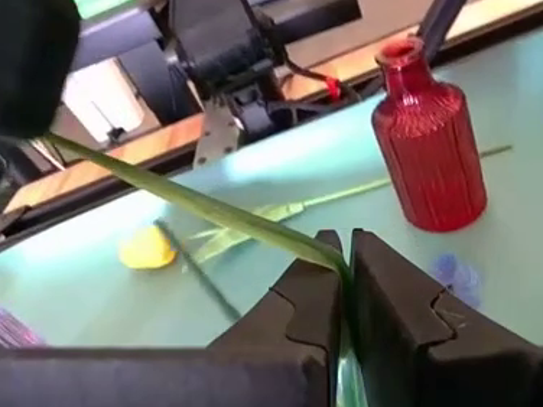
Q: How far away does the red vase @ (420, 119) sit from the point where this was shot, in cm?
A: About 28.0 cm.
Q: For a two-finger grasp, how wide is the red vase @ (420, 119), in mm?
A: About 55 mm.
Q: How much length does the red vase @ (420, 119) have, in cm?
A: About 12.7 cm.
